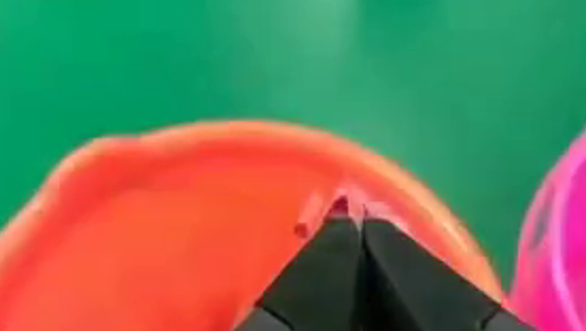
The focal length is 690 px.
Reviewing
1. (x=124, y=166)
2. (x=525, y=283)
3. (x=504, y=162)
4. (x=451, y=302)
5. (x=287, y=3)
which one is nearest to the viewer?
(x=451, y=302)

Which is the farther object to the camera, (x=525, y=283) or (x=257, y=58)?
(x=257, y=58)

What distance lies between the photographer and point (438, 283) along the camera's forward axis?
0.082m

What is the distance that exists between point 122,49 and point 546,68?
0.846ft

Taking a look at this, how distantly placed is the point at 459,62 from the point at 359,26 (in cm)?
6.5

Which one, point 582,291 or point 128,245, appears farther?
point 582,291

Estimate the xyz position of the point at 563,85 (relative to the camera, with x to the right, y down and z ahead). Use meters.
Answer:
(0.164, -0.048, 0.412)

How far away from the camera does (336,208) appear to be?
24.8 cm

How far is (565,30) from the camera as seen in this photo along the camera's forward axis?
43.1cm

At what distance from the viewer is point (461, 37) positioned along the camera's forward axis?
42.5cm

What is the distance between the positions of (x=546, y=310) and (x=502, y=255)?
12.5 cm

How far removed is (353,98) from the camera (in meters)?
0.401

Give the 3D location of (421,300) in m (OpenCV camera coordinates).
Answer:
(0.014, 0.015, 0.077)

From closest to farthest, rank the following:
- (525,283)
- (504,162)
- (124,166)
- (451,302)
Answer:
(451,302) → (124,166) → (525,283) → (504,162)

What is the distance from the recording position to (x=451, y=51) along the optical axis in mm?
419

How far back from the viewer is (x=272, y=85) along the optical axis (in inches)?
15.87

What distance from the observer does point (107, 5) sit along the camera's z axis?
42.4 centimetres

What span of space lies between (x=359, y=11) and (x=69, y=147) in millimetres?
194

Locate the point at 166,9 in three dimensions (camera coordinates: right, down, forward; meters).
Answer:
(-0.078, -0.097, 0.425)

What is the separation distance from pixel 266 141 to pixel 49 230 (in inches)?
2.94

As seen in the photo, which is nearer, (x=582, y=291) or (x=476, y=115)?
(x=582, y=291)

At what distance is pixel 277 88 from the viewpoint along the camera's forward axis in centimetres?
40.2

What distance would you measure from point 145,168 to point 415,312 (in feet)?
0.553
